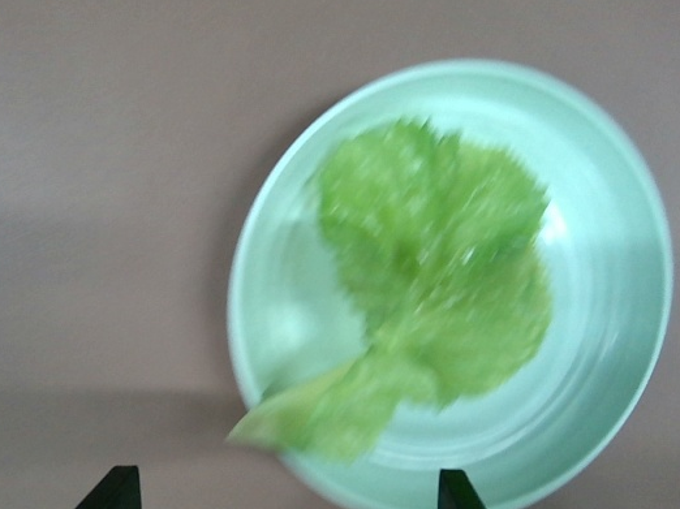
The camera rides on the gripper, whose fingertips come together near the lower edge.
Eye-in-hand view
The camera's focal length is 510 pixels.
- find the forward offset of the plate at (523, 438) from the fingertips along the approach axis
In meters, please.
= 0.085
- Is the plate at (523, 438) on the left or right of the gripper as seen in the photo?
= right
